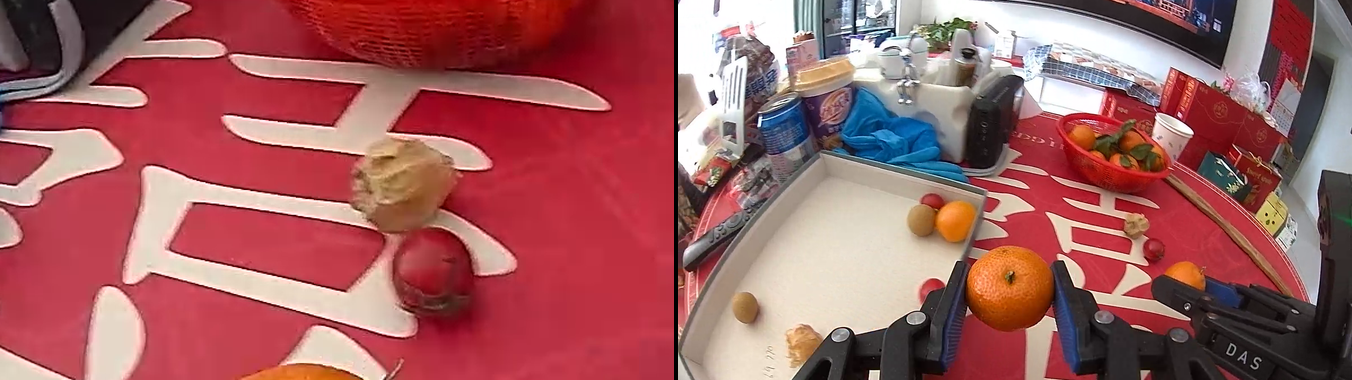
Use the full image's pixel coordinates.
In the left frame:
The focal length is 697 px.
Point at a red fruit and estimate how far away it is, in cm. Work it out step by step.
Location: (432, 270)
Endpoints: (433, 226), (433, 320)
Span in the image = 320 - 226 = 94 px
True span ~ 2.4 cm
Distance = focal length * true span / span in the image = 697 * 2.4 / 94 = 17.8 cm
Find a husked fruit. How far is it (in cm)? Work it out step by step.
Location: (400, 183)
Endpoints: (375, 228), (423, 141)
Span in the image = sqrt((423 - 375)**2 + (228 - 141)**2) = 99 px
True span ~ 2.8 cm
Distance = focal length * true span / span in the image = 697 * 2.8 / 99 = 19.7 cm
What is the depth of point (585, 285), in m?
0.181
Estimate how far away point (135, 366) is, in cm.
19.6
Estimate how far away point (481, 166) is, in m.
0.219
